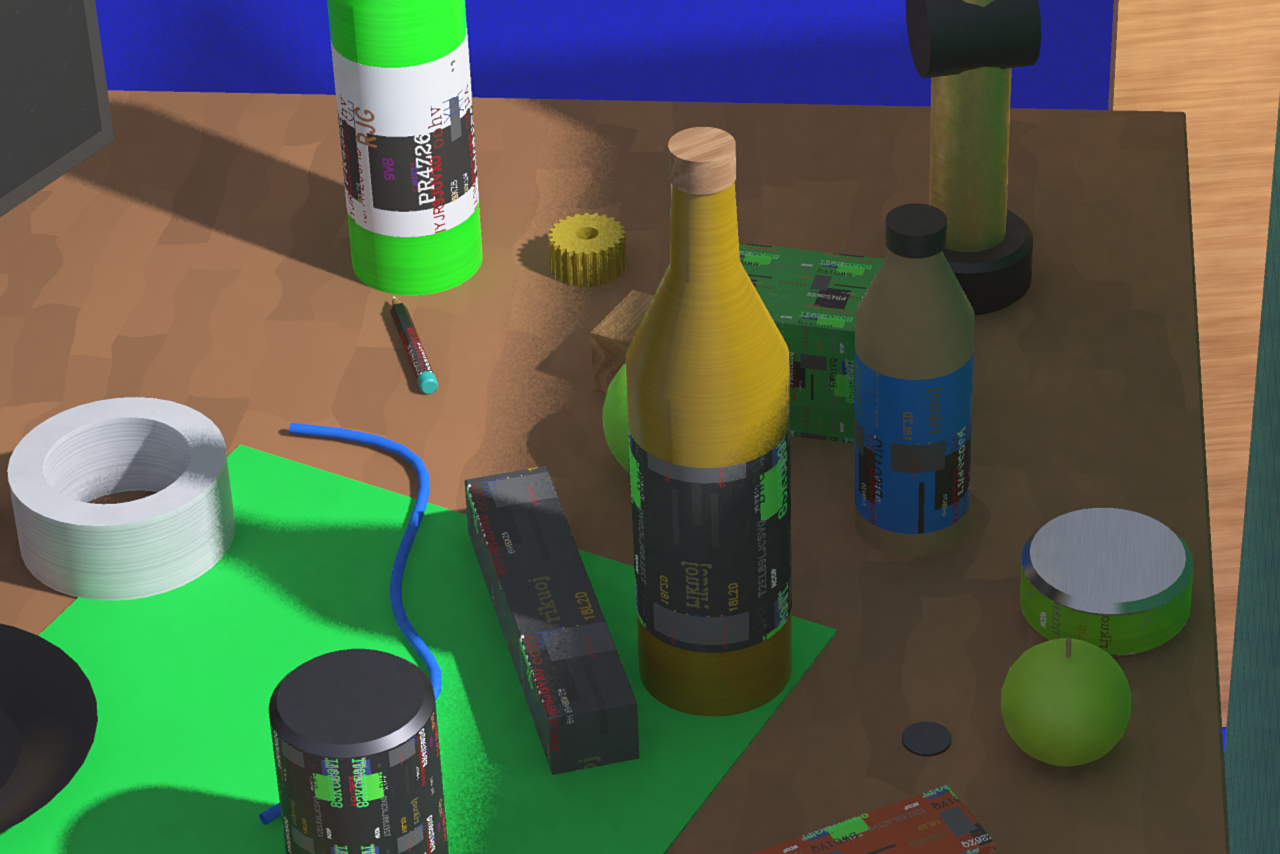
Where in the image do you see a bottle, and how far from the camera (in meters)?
(710,458), 1.624 meters

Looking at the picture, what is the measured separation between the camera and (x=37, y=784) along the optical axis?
1.67 m

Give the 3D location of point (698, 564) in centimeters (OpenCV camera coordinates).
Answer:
(2.8, 6.5, 166.1)

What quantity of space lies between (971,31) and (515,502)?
36.0 centimetres

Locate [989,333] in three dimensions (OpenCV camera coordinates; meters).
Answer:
(0.196, -0.052, 1.977)

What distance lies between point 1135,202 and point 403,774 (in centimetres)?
72.0

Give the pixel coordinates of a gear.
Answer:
(587, 250)

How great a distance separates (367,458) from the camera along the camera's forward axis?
1.90 metres

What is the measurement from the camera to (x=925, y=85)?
138.84 inches

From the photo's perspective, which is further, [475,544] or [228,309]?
[228,309]

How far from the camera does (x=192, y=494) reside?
1.79 m

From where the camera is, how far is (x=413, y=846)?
158.1 centimetres

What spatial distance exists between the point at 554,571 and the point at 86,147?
0.40 meters

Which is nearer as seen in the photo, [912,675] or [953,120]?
[912,675]

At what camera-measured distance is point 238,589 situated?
180.9 centimetres

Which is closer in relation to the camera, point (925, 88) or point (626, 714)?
point (626, 714)

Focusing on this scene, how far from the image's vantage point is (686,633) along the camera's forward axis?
5.537 ft

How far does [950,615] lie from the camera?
1.77m

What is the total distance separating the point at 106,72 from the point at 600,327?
1.78m
